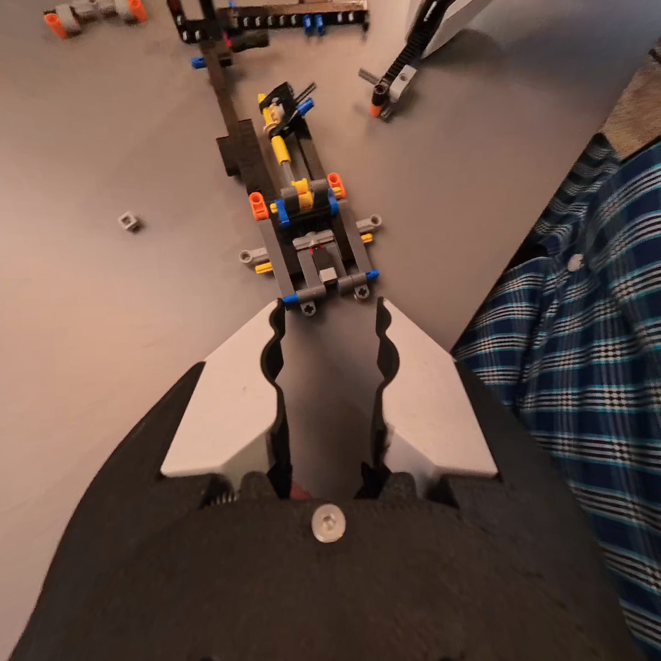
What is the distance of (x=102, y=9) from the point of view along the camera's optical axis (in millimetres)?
177

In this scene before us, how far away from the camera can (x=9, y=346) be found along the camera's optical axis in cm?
15.1

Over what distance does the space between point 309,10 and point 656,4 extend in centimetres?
26.7

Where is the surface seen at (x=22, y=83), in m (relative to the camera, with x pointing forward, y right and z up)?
(0.172, -0.191, 0.153)

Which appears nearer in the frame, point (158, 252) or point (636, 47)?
point (158, 252)

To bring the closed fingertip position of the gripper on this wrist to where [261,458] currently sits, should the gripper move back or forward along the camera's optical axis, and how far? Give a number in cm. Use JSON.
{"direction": "back", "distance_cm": 8.2}

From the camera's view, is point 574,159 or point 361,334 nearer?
point 361,334

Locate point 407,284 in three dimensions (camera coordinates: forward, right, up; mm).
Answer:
(171, 48, 28)

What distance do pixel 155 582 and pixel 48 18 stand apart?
300mm

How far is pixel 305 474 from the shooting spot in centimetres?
15.2

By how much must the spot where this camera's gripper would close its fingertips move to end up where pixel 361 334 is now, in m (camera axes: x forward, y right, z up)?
(0.013, 0.018, -0.018)

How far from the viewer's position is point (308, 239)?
0.16 m

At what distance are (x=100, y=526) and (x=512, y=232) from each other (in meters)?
0.23

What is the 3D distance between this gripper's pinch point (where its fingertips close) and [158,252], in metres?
0.11

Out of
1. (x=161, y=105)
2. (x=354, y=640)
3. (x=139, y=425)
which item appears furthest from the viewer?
(x=161, y=105)

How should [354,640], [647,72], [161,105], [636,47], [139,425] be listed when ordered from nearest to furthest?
1. [354,640]
2. [139,425]
3. [161,105]
4. [636,47]
5. [647,72]

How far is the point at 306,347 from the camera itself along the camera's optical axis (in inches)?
6.37

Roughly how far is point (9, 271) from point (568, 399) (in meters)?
0.30

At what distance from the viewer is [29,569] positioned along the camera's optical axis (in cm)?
13.7

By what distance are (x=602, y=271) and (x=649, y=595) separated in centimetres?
12.5

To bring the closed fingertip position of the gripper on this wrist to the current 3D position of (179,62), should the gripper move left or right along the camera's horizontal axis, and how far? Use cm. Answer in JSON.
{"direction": "left", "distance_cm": 9.8}

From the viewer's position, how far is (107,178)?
16.7 cm

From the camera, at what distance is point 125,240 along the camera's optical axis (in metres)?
0.16

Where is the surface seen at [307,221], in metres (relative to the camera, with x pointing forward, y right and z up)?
(0.159, -0.013, 0.063)

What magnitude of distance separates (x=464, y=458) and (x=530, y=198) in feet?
0.64

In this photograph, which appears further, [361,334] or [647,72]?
[647,72]

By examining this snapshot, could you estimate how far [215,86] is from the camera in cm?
16.9
